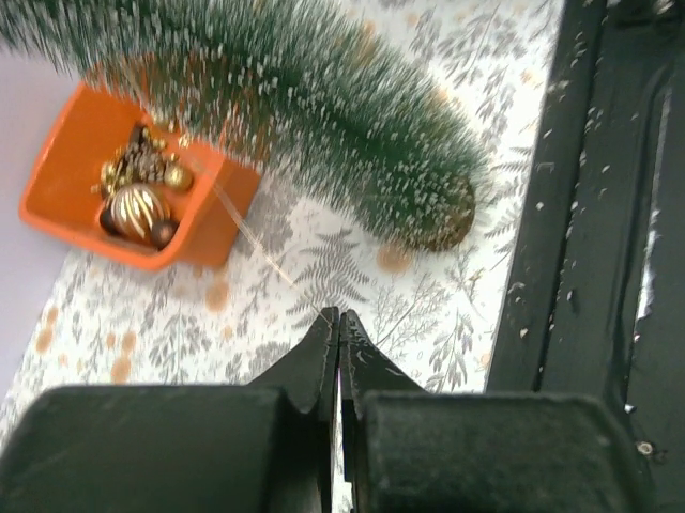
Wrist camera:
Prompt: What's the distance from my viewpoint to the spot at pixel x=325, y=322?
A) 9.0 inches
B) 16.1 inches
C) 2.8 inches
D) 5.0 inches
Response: D

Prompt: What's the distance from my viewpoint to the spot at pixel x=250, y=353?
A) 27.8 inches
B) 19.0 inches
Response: B

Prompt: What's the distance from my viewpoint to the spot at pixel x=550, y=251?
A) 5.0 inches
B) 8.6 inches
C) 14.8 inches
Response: C

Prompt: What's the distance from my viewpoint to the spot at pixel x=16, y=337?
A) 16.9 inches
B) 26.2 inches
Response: B

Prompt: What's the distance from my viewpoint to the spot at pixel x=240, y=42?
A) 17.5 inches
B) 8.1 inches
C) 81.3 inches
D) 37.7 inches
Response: B

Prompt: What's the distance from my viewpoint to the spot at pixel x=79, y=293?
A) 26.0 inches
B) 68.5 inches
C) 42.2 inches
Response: A

